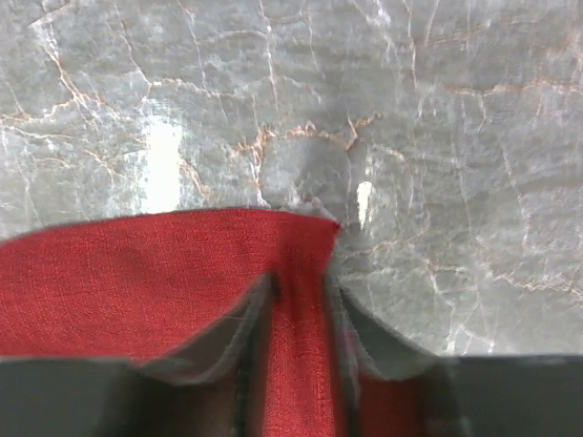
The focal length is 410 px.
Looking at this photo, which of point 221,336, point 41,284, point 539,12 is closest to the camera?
point 221,336

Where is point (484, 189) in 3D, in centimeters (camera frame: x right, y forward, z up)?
(6.8, 14.2, 1.0)

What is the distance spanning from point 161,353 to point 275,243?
2.57 inches

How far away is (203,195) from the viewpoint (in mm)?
146

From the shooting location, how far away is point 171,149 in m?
0.142

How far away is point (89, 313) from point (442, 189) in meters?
0.138

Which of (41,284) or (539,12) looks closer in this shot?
(539,12)

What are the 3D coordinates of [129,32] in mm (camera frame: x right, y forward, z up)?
(-51, 132, 59)

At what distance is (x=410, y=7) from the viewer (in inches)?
5.04

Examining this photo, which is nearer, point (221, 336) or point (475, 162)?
point (221, 336)

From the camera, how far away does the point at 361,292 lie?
0.154m

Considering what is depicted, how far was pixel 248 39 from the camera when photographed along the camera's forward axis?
13.2cm

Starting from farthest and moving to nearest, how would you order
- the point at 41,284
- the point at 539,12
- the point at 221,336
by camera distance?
the point at 41,284, the point at 539,12, the point at 221,336

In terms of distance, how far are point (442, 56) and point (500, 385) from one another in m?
0.123

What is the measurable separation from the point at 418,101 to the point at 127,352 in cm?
14.3

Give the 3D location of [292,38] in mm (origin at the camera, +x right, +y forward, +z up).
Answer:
(0, 131, 57)

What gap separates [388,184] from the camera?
14.3 centimetres

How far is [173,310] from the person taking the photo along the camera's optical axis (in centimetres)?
15.5

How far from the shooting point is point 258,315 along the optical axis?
0.105m

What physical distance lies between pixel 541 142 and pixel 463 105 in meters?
0.031

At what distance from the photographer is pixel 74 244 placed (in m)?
0.150

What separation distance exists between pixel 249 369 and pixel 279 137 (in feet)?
0.263

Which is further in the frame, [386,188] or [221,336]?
[386,188]
